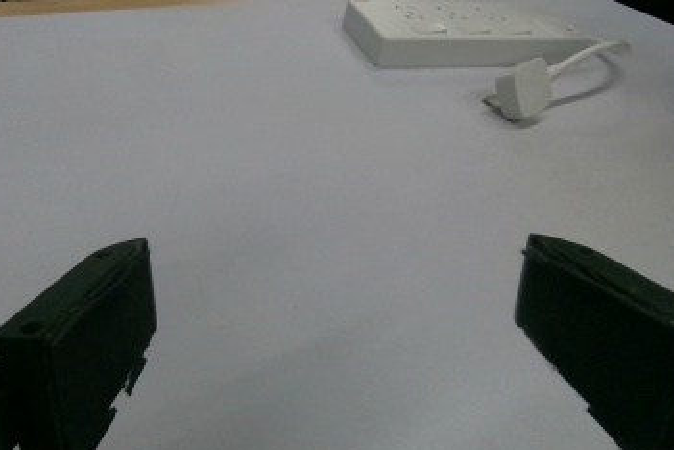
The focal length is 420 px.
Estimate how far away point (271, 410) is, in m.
0.148
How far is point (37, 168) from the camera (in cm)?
22.2
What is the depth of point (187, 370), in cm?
15.5
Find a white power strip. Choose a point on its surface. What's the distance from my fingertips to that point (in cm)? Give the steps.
Where the fingertips would meet: pixel (327, 258), depth ≈ 11.4 cm
White power strip: pixel (409, 33), depth ≈ 34.2 cm
Forward = object depth - fingertip depth = 34.2 - 11.4 = 22.8 cm
Right of the fingertips ≈ 8.7 cm
Down from the fingertips ≈ -17.0 cm
Straight-line distance = √(forward² + right² + down²) = √(22.8² + 8.7² + (-17.0)²) = 29.7 cm
